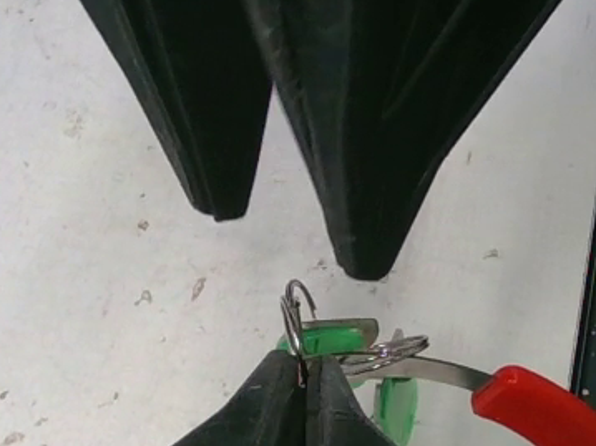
Prompt: The spot at 9,345 — depth?
(A) 31 centimeters
(B) 68 centimeters
(C) 315 centimeters
(D) 146 centimeters
Response: (A)

Prompt: i need the depth for the spot at 138,355
(A) 9 centimeters
(B) 30 centimeters
(C) 16 centimeters
(D) 56 centimeters
Response: (B)

Prompt: Which is at a greater distance from the camera, the spot at 48,357 or the spot at 0,208?
(A) the spot at 0,208
(B) the spot at 48,357
Response: (A)

Prompt: Camera-to-spot at 575,329 range?
(A) 13 centimeters
(B) 27 centimeters
Response: (B)

